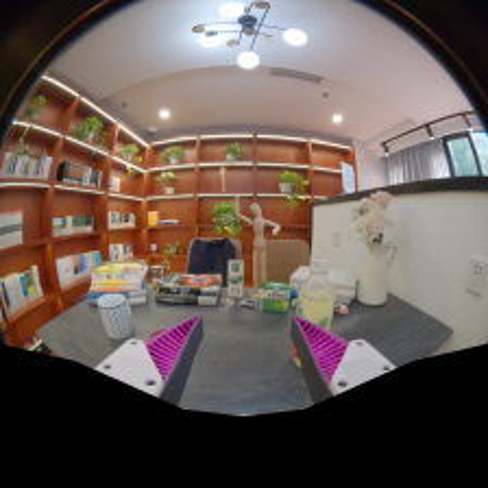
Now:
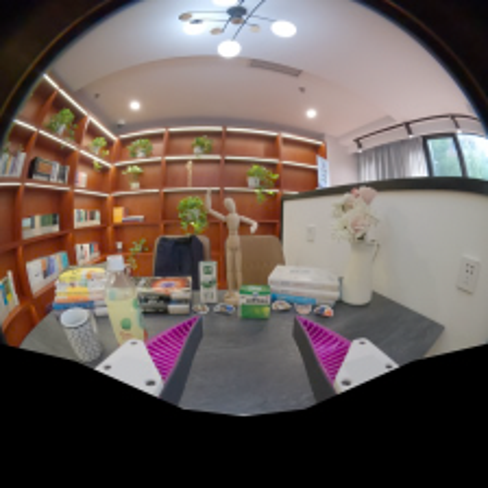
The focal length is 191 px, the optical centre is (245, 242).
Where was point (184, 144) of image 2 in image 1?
[216, 151]
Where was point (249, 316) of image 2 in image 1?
[269, 310]
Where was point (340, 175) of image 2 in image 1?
[370, 179]
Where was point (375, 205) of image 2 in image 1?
[391, 209]
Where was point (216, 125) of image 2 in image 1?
[247, 132]
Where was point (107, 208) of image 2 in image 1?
[142, 211]
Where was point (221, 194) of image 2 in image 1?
[253, 200]
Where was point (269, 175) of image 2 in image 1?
[300, 181]
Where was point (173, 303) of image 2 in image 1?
[202, 296]
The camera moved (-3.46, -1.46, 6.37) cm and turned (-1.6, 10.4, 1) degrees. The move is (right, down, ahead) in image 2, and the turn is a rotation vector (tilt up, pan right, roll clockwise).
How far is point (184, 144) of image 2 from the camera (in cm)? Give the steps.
In image 1: (216, 151)
Lens distortion: too large to triangulate
Estimated depth ≈ 229.4 cm
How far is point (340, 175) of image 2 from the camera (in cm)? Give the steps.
In image 1: (370, 179)
Lens distortion: too large to triangulate
Estimated depth ≈ 249.7 cm
